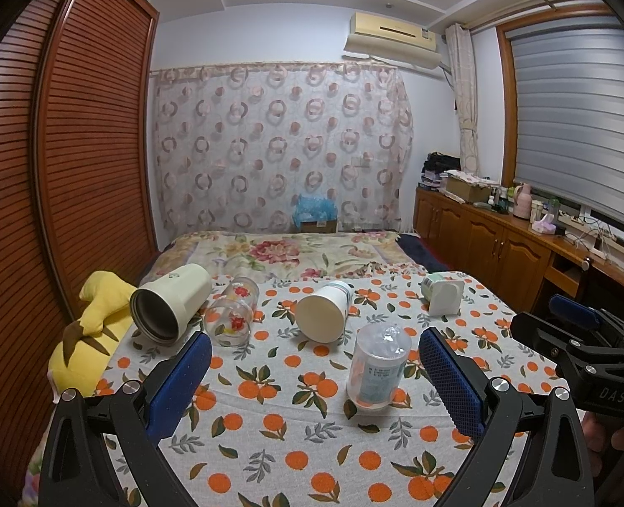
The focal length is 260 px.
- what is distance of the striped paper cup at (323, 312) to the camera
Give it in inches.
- 12.8 inches
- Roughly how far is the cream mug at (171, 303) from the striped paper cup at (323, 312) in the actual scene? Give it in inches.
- 7.9 inches
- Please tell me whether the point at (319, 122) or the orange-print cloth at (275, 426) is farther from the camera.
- the point at (319, 122)
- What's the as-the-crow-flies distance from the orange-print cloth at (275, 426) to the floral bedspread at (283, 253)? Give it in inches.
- 44.7 inches
